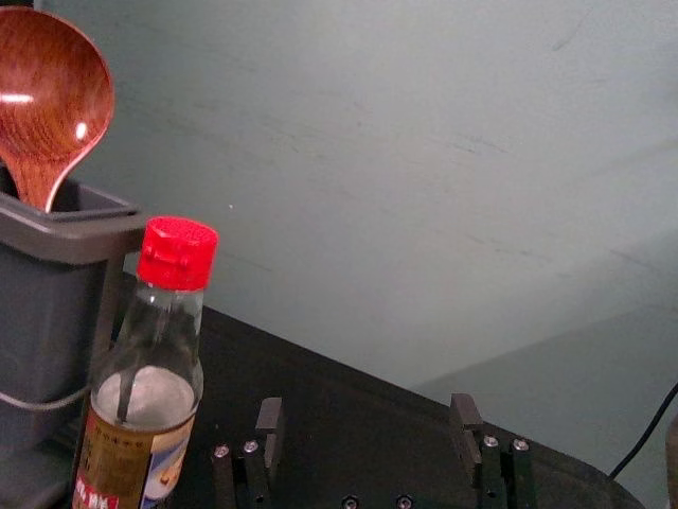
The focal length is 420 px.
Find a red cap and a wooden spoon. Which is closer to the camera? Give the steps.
Red cap: pixel (180, 246), depth ≈ 16.1 cm
Wooden spoon: pixel (57, 101), depth ≈ 20.1 cm
Comparison: 16.1 < 20.1
Closer: red cap
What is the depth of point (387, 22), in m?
0.635
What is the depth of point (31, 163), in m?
0.198
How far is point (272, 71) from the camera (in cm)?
68.6
